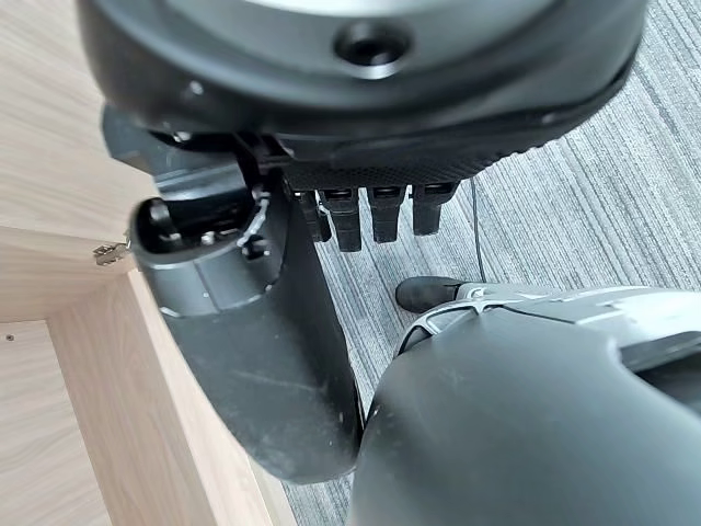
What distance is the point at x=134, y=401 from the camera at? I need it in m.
About 0.552 m.
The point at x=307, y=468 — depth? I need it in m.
About 0.103 m.
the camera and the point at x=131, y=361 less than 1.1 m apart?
Yes.
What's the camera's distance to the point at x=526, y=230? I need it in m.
About 0.576 m.
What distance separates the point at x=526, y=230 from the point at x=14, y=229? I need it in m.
About 0.706 m.
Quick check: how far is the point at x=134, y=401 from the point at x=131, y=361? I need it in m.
About 0.067 m.
